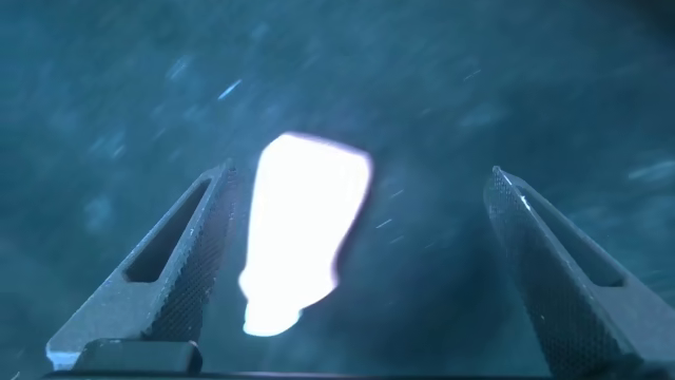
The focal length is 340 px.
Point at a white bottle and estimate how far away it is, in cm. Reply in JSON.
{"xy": [314, 172], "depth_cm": 17.7}
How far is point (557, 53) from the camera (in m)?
0.17
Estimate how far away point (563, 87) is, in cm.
17.6
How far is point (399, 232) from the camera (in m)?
0.20
